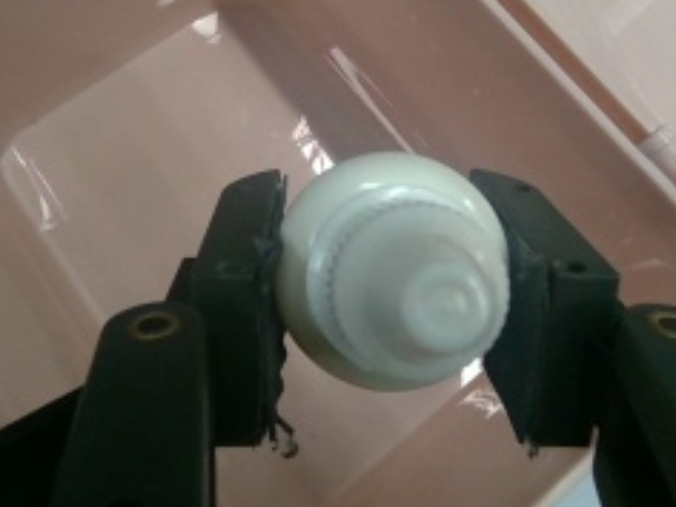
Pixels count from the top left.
Question: Please report the distance between the lens and the white bottle at (390, 273). Give it in millimetres.
Answer: ~74mm

Question: How much is the width of the white bottle at (390, 273) in millimetres?
Answer: ~29mm

